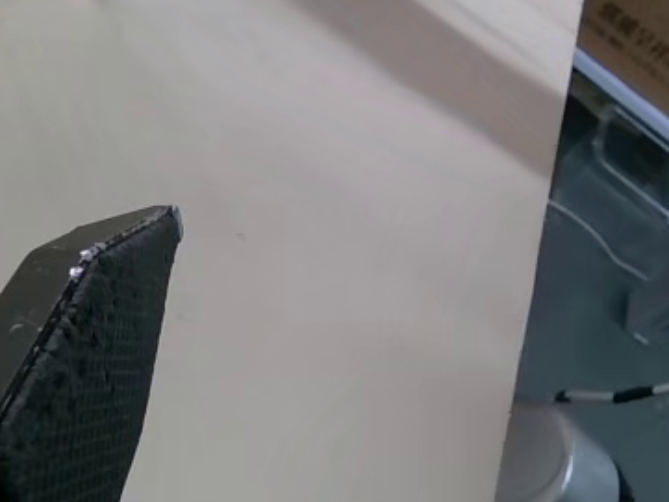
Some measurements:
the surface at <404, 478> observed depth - 201 mm.
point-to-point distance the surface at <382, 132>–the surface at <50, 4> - 124 mm.
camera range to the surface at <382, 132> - 276 mm.
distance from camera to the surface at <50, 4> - 230 mm.
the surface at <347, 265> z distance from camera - 231 mm.
